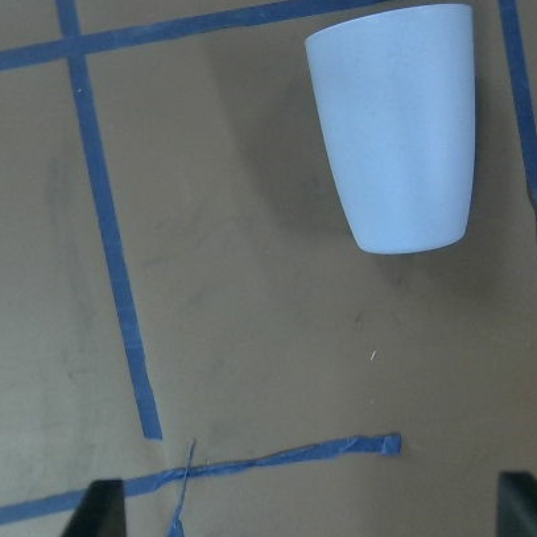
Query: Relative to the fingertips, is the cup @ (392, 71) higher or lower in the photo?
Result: Higher.
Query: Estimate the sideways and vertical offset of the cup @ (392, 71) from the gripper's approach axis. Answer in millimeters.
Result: Right: 46 mm and up: 135 mm.
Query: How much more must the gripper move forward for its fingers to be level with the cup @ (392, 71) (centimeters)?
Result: About 13 cm.
